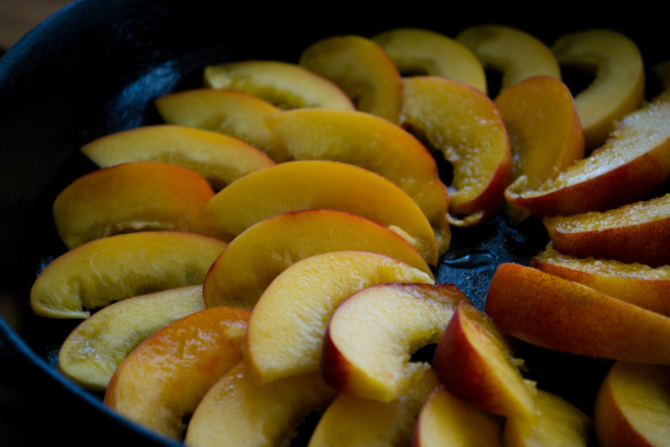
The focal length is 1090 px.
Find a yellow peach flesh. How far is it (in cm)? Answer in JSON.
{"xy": [122, 333], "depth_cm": 28.5}
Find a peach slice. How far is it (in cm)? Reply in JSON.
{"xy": [321, 195], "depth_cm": 30.6}
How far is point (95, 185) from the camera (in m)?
0.318
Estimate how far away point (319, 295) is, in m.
0.272
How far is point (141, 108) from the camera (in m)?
0.367
